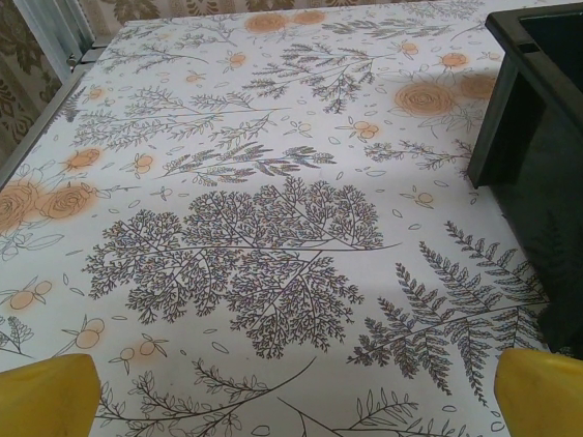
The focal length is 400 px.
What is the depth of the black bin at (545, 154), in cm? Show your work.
Real size ≈ 14.1 cm
Edges: (542, 7), (542, 332)
Size in pixels = 332 - 7 = 325 px
Depth = focal length × real size / size in pixels = 400 × 14.1 / 325 = 17.4 cm
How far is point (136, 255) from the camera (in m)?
0.21
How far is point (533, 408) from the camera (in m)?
0.08
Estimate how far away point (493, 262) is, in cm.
19.0
